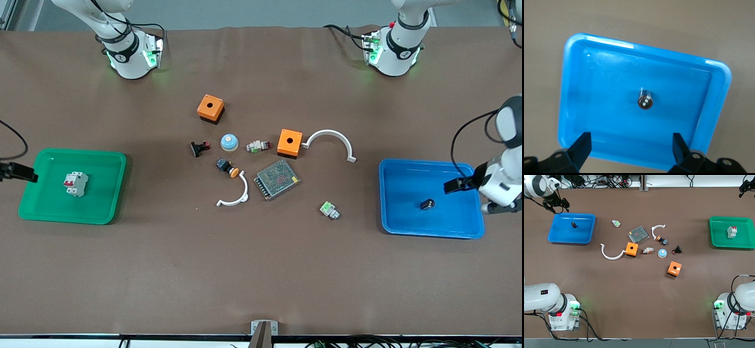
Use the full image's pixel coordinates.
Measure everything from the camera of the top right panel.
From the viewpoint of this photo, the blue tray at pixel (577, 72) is 29.6 cm away.
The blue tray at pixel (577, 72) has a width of 33.2 cm.
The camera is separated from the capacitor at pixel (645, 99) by 27.1 cm.
